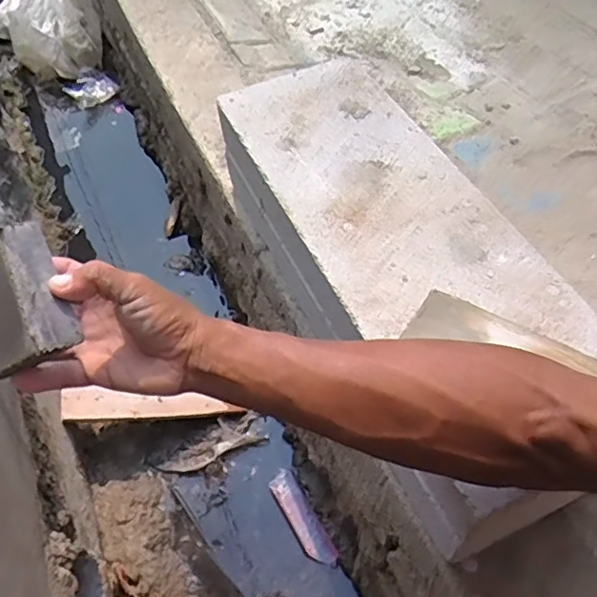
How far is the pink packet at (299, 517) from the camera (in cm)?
92.0
